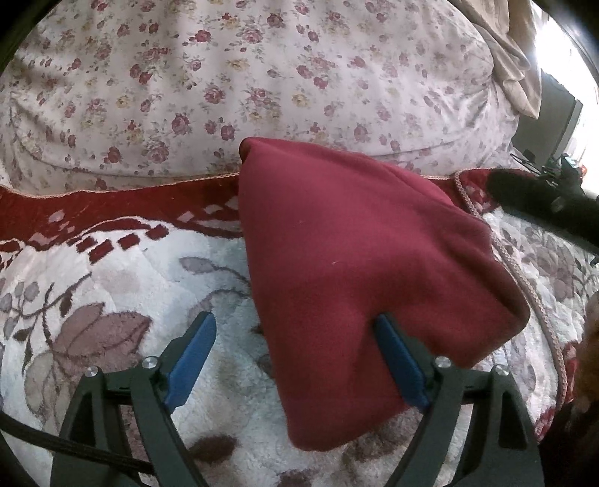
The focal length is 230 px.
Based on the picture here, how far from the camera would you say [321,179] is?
0.170 metres

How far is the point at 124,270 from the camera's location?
0.151 meters

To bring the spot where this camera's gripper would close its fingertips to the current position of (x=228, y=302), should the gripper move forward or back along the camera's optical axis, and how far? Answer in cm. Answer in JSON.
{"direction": "forward", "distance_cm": 2.0}

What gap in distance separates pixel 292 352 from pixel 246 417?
5.1cm

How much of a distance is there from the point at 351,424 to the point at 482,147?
0.621 m

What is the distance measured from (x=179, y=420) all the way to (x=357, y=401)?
9.4 centimetres

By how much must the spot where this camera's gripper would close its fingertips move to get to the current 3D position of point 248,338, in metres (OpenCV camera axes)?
(-0.030, 0.020, 0.004)

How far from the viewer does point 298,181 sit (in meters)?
0.162

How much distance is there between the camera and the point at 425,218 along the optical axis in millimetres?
150

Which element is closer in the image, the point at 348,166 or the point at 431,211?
the point at 431,211

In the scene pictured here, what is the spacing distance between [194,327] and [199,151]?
255 mm

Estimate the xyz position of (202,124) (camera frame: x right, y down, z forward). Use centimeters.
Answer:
(-12.4, -16.6, 25.2)

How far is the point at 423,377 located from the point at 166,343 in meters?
0.137

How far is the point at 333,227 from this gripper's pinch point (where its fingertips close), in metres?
0.053

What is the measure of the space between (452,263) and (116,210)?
0.336 metres

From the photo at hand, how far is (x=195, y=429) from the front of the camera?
87 mm

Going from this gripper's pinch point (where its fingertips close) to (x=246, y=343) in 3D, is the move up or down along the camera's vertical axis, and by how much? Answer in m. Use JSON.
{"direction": "down", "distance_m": 0.022}

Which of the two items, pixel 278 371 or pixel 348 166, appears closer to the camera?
pixel 278 371

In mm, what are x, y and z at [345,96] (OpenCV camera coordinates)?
(74, -235, 286)

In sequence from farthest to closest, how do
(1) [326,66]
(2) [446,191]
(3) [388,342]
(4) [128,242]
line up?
(2) [446,191] → (1) [326,66] → (4) [128,242] → (3) [388,342]

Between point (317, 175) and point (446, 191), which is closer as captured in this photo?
point (317, 175)

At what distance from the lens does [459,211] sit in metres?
0.146

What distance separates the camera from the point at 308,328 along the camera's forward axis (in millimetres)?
99

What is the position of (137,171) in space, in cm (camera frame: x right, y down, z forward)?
(-22.3, -11.2, 25.2)

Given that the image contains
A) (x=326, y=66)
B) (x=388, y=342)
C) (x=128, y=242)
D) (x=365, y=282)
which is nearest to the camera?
(x=388, y=342)

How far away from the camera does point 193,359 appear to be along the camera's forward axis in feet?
0.264

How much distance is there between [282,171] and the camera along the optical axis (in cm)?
17.0
